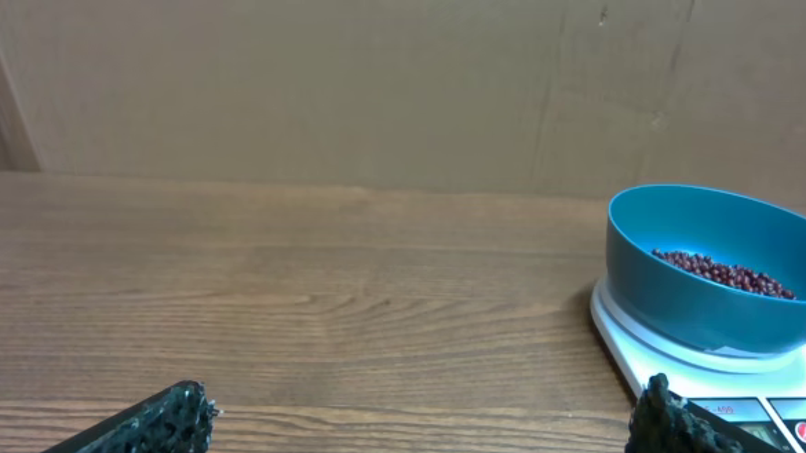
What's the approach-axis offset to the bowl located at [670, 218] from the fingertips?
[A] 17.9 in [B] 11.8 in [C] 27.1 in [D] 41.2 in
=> [B] 11.8 in
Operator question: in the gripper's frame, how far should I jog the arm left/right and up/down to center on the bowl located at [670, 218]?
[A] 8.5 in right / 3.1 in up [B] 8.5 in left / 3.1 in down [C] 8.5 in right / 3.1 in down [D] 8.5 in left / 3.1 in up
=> [C] 8.5 in right / 3.1 in down
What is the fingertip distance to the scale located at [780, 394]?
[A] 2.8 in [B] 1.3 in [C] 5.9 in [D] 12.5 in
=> [D] 12.5 in
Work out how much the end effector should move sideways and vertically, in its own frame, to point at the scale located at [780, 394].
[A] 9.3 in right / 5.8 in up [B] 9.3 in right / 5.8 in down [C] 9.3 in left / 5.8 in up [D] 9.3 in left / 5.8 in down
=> [B] 9.3 in right / 5.8 in down
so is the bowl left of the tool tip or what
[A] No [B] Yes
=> [A] No
